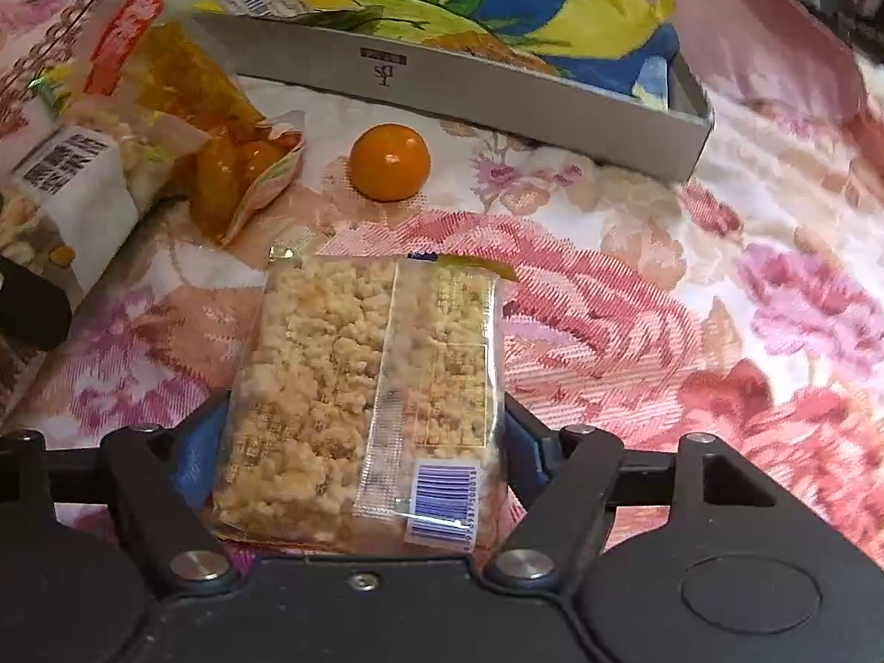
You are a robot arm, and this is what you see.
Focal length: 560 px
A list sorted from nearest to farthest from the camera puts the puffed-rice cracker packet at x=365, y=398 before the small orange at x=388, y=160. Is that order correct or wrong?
correct
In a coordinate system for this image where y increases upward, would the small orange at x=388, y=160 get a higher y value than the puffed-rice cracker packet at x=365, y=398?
yes
